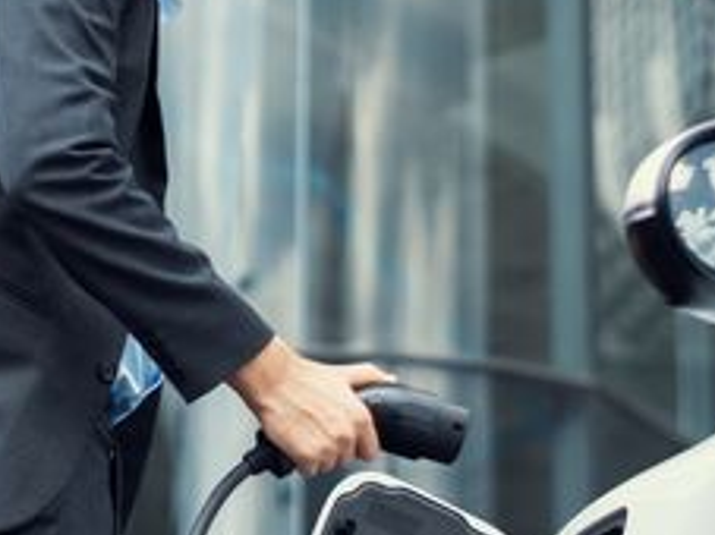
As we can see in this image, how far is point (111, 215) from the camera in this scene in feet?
7.29

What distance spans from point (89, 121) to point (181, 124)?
5.76 meters

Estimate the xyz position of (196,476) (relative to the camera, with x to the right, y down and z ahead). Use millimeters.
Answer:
(-425, 553, 7659)

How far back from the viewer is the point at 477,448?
309 inches

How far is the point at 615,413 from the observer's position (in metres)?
8.32

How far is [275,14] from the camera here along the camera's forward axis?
7992mm

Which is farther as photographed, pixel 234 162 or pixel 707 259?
pixel 234 162

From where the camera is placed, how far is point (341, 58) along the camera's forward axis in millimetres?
8045

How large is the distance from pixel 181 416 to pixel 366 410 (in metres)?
5.63

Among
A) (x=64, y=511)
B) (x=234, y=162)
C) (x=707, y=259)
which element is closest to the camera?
(x=707, y=259)

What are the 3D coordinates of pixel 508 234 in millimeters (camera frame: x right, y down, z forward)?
(425, -93, 8159)

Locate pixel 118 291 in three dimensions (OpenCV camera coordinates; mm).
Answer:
(-185, 18, 2236)

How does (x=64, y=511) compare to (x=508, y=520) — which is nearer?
(x=64, y=511)

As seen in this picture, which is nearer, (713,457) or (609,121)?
(713,457)

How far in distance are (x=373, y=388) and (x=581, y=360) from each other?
5.85 metres

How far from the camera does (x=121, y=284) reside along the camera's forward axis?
223cm

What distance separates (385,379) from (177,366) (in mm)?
219

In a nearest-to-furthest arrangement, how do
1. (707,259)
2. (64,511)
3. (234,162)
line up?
(707,259) → (64,511) → (234,162)

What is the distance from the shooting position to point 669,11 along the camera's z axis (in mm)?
8998

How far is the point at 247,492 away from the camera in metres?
7.55

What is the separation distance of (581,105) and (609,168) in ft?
0.67

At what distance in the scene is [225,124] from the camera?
7.91 m

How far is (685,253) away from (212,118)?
20.2ft
